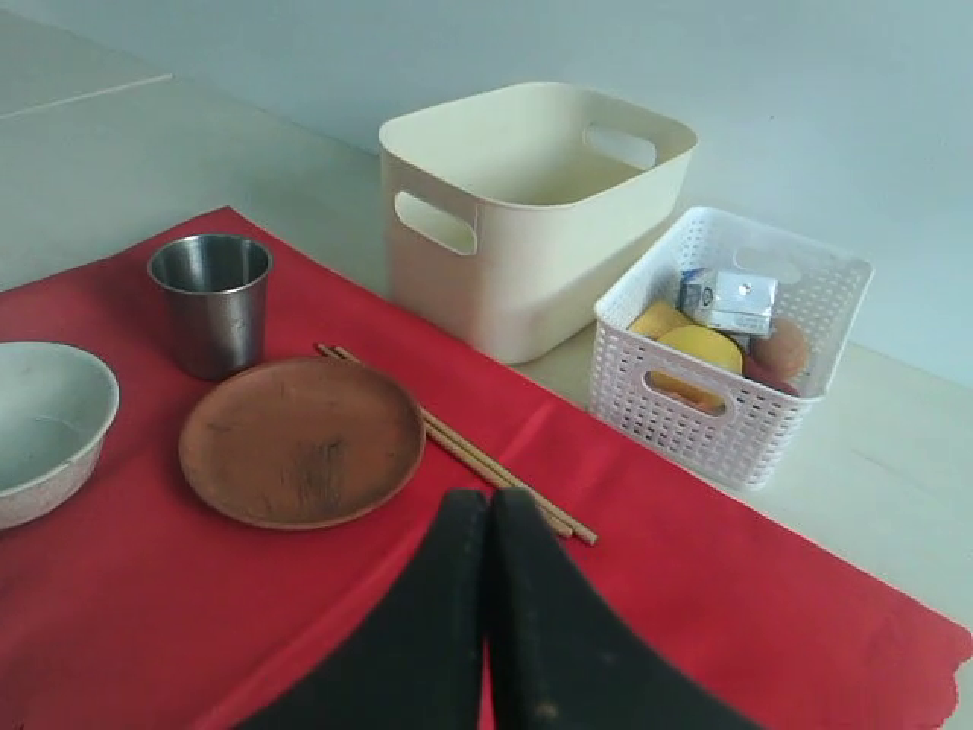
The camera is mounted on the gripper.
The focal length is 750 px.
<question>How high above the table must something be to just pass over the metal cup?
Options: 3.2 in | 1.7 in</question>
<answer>3.2 in</answer>
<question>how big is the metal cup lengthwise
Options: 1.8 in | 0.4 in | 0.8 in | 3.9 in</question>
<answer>3.9 in</answer>
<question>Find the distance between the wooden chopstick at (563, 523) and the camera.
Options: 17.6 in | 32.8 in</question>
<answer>17.6 in</answer>
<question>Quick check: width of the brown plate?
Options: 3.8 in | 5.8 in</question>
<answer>5.8 in</answer>
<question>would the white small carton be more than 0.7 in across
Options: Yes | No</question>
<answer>Yes</answer>
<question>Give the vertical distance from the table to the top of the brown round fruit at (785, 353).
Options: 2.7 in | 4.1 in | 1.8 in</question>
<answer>1.8 in</answer>
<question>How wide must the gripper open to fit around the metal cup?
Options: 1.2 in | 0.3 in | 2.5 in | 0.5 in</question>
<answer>2.5 in</answer>
